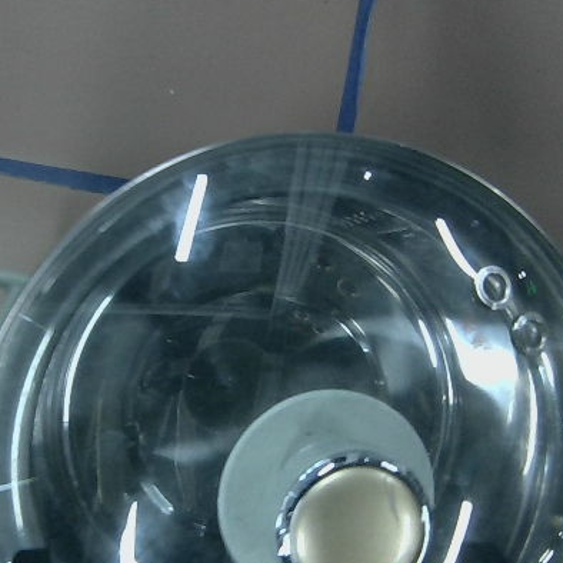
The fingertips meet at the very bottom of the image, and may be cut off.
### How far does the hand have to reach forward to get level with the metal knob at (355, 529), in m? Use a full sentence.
Along where the gripper points, the separation between its tips and the metal knob at (355, 529) is 0.024 meters.

